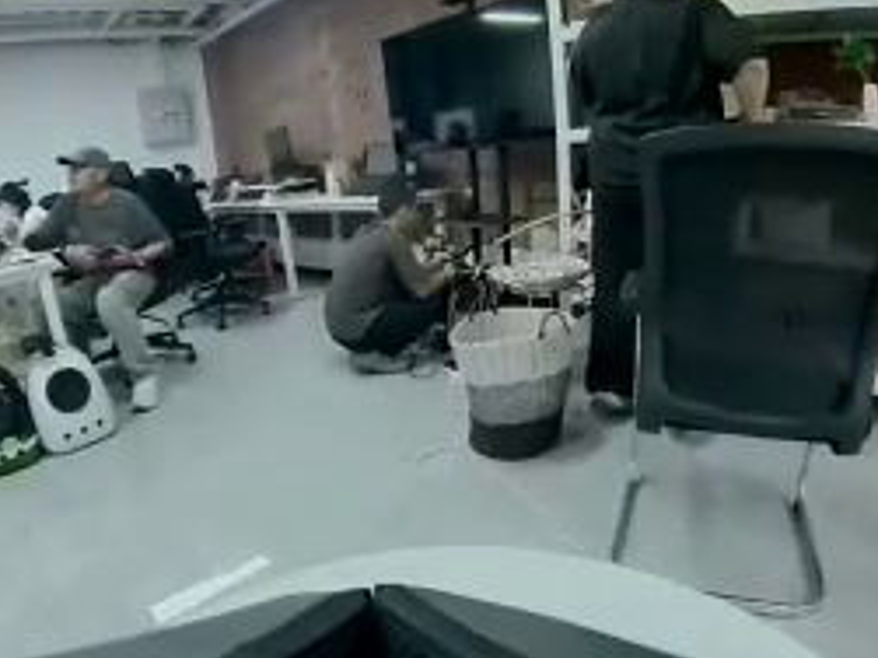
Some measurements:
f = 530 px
The width of the bin at pixel (512, 372) is 0.35 m.
